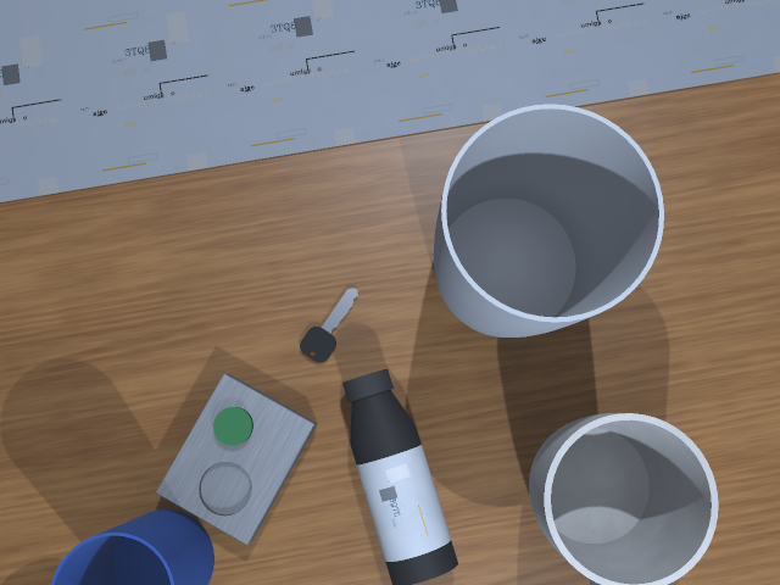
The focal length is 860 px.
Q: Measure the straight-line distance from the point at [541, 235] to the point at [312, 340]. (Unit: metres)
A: 0.168
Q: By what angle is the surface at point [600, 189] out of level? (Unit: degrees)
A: 89
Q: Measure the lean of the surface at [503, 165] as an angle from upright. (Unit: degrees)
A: 2
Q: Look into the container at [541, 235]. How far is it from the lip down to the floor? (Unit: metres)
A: 0.164
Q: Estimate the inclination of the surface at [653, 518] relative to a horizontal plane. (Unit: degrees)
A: 81
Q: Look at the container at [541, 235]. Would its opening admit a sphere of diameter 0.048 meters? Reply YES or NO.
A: YES
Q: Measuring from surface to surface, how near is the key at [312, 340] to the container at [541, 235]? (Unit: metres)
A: 0.052
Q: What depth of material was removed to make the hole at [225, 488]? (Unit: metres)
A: 0.006
